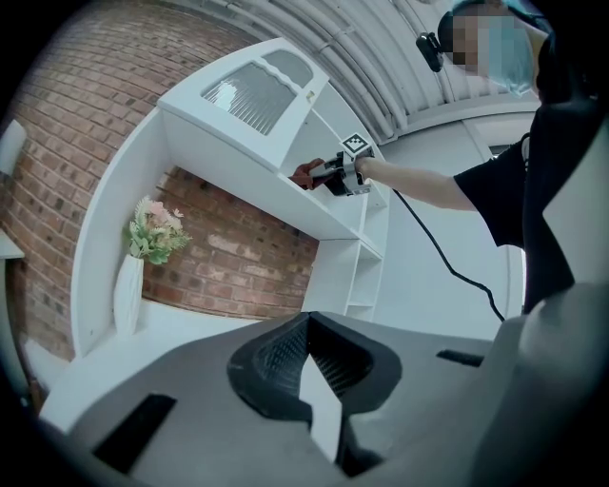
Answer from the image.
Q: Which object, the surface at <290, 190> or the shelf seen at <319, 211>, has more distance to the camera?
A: The shelf seen at <319, 211>
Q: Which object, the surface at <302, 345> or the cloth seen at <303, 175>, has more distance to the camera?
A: The cloth seen at <303, 175>
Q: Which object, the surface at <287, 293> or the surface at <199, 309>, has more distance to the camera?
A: The surface at <287, 293>
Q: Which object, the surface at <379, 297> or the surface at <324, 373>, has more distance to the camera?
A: The surface at <379, 297>
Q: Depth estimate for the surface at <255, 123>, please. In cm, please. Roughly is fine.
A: About 27 cm
